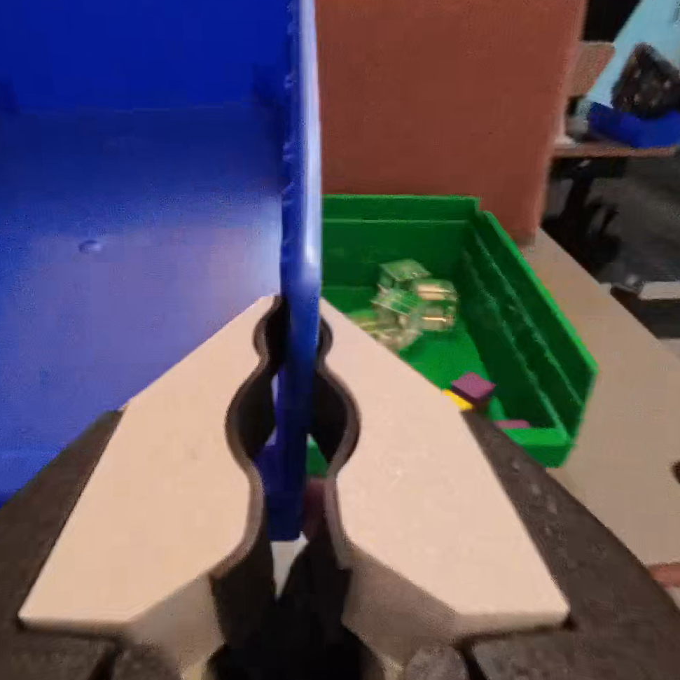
**Question:** Depth ordering question: pixel (18, 74) in front of pixel (239, 677) relative to the camera?
**Answer:** no

**Question:** Answer this for the image: pixel (258, 486) closer to the camera than pixel (323, 311)?
**Answer:** yes

**Question:** Work out which of pixel (374, 588) and pixel (650, 113) is closer to the camera.
**Answer:** pixel (374, 588)

**Question:** i need the depth for pixel (33, 658)
**Answer:** 2.2 inches

**Question:** How far does pixel (18, 74) sit from pixel (374, 588)?
**Answer:** 14.5 inches

